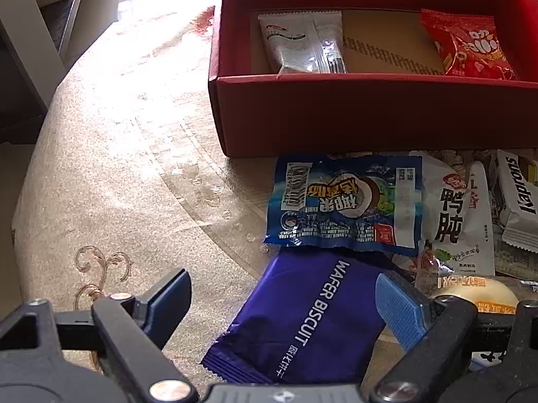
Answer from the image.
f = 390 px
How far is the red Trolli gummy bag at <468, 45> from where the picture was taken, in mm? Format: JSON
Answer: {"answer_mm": 293}
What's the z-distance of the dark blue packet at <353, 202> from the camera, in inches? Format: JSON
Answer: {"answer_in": 8.3}
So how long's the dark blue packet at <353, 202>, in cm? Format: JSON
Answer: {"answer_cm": 8.7}
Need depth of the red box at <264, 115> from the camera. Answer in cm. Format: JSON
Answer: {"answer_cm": 21.3}
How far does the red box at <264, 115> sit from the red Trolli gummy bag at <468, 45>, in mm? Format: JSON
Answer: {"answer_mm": 207}
